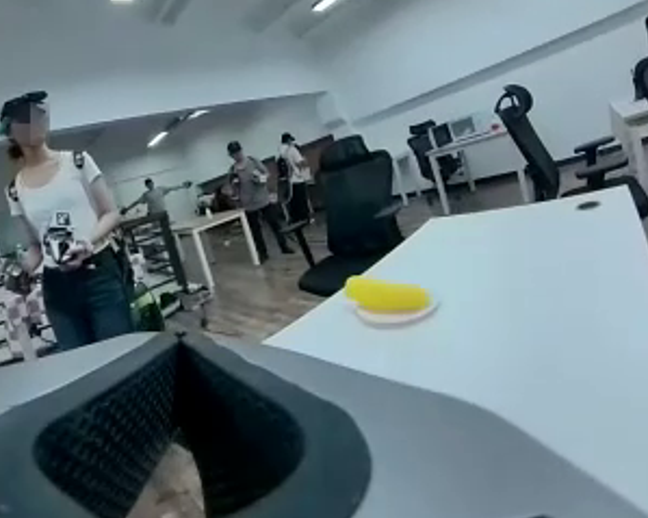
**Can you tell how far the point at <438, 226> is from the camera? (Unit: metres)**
1.1 metres

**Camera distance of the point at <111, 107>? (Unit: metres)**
2.8 metres

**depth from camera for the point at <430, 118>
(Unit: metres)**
4.8 metres

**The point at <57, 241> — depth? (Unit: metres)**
0.8 metres

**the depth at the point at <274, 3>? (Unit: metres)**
3.8 metres

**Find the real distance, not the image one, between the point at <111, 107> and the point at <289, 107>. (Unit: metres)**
3.5 metres

